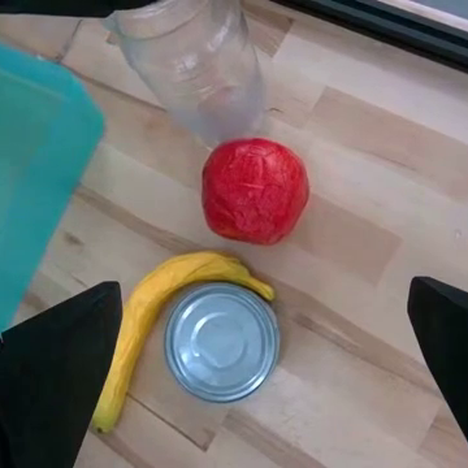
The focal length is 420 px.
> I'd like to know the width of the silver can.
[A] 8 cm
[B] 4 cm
A
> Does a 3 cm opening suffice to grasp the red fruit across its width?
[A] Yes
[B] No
B
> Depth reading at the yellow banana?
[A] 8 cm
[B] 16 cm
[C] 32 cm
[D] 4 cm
C
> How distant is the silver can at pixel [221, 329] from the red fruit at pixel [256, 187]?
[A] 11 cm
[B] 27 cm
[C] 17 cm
A
